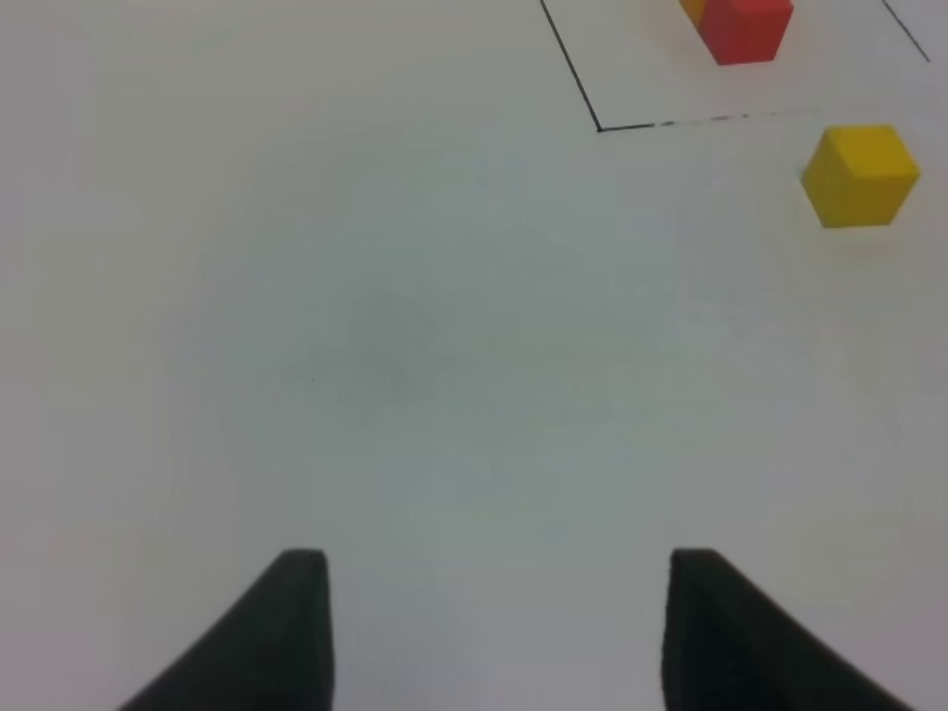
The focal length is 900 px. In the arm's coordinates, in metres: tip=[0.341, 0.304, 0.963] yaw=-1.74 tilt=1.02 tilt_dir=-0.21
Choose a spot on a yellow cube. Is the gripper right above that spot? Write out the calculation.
Yellow cube: pixel (861, 177)
Going straight down, the gripper lands: below the picture
Gap right in the picture ≈ 0.210 m
Gap up in the picture ≈ 0.303 m
Picture right, in the arm's axes = (cos(yaw), sin(yaw)) = (cos(-1.74), sin(-1.74)) = (-0.168, -0.986)
Picture up, in the arm's axes = (-sin(yaw), cos(yaw)) = (0.986, -0.168)
Move = gap right × picture right + gap up × picture up = 0.210 × (-0.168, -0.986) + 0.303 × (0.986, -0.168) = (0.263, -0.258) m
Goal = tip + move = (0.341, 0.304) + (0.263, -0.258) = (0.604, 0.046) m
Length of the move = √(0.263² + (-0.258)²) = 0.368 m
Lined up (within 0.02 m)? 0.368 ≥ 0.02, so no
